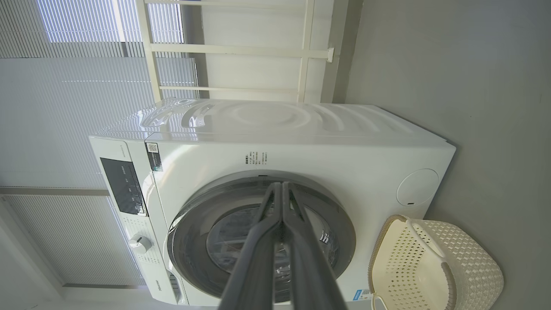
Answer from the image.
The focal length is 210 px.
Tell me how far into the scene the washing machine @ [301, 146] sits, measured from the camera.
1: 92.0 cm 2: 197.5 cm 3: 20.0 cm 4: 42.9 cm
4
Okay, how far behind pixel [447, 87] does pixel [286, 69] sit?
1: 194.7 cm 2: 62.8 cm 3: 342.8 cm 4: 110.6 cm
2
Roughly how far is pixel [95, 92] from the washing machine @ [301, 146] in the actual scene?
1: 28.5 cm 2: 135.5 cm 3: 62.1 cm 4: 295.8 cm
2
